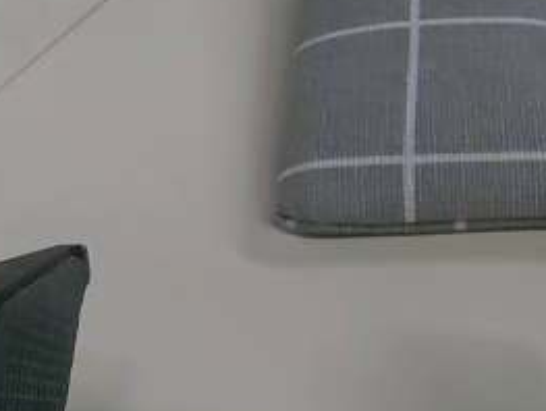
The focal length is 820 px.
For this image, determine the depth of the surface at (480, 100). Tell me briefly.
16.6 cm, roughly.
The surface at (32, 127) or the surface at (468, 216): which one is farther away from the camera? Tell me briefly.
I'd go with the surface at (32, 127).
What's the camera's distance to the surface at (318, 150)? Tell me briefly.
About 16.6 cm.
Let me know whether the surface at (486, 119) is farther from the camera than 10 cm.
yes
